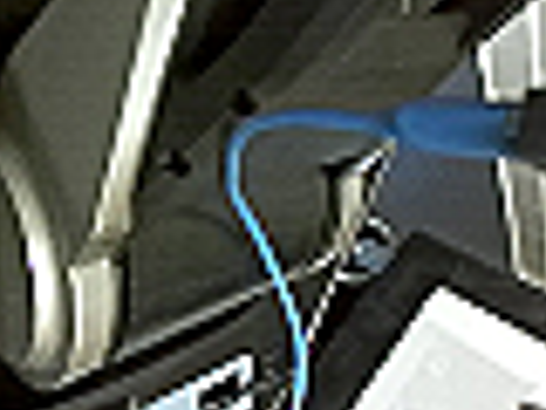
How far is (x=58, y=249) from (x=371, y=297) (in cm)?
85.3

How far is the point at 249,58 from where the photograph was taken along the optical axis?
0.16m

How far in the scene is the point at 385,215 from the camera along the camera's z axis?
1.28m

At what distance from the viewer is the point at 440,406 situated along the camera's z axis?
90.0cm

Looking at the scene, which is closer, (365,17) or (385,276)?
(365,17)

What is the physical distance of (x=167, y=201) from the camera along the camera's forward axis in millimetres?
195

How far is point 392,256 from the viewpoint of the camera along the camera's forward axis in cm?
109.3

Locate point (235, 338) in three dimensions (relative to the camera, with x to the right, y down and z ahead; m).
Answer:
(-0.027, 0.092, 0.428)

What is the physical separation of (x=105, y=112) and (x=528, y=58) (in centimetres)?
124.5

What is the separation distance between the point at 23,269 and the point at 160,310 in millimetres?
61

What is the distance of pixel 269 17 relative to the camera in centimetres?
15.6

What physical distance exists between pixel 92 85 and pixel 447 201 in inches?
54.05

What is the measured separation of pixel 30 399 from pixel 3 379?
1.7cm

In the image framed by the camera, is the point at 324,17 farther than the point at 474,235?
No

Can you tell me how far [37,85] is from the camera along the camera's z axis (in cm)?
19.9

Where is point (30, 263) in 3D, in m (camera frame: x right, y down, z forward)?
(-0.085, 0.020, 0.207)

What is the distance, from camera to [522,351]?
910 mm

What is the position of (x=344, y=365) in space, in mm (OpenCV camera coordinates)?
(108, 247, 969)

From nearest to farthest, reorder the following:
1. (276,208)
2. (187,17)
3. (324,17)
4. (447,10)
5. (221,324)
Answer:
(324,17) < (187,17) < (447,10) < (276,208) < (221,324)

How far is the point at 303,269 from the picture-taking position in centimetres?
32.2

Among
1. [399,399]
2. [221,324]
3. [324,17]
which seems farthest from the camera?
[399,399]

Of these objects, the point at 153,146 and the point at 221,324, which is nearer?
the point at 153,146

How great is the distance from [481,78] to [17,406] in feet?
4.21
